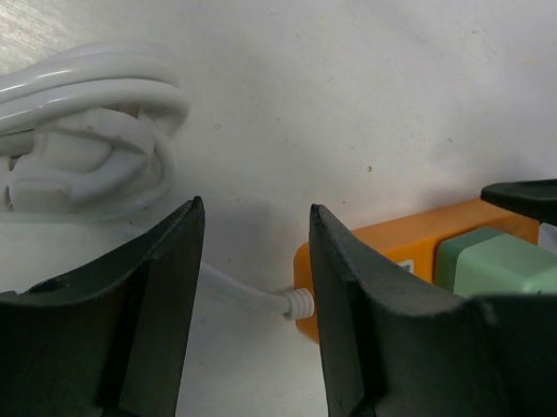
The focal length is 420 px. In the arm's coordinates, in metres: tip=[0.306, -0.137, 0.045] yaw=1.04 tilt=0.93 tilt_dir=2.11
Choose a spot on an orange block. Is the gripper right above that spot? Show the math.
Orange block: pixel (411, 239)
Spot straight below the gripper: (215, 196)
Gap right in the picture ~ 0.090 m
Gap up in the picture ~ -0.025 m
Picture right, in the arm's axes = (cos(yaw), sin(yaw)) = (cos(1.04), sin(1.04)) = (0.506, 0.862)
Picture up, in the arm's axes = (-sin(yaw), cos(yaw)) = (-0.862, 0.506)
Move = gap right * picture right + gap up * picture up = 0.090 * (0.506, 0.862) + (-0.025) * (-0.862, 0.506) = (0.067, 0.065) m
New position = tip + move = (0.306, -0.137) + (0.067, 0.065) = (0.373, -0.072) m
Distance to move = sqrt(0.067**2 + 0.065**2) = 0.093 m
Lined up (within 0.02 m)? 0.093 >= 0.02, so no
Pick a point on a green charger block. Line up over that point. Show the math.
Green charger block: pixel (483, 261)
Spot straight below the gripper: (215, 196)
Gap right in the picture ~ 0.106 m
Gap up in the picture ~ -0.031 m
Picture right, in the arm's axes = (cos(yaw), sin(yaw)) = (cos(1.04), sin(1.04)) = (0.506, 0.862)
Picture up, in the arm's axes = (-sin(yaw), cos(yaw)) = (-0.862, 0.506)
Move = gap right * picture right + gap up * picture up = 0.106 * (0.506, 0.862) + (-0.031) * (-0.862, 0.506) = (0.080, 0.076) m
New position = tip + move = (0.306, -0.137) + (0.080, 0.076) = (0.386, -0.061) m
Distance to move = sqrt(0.080**2 + 0.076**2) = 0.110 m
Lined up before the move (within 0.02 m)? 0.110 >= 0.02, so no
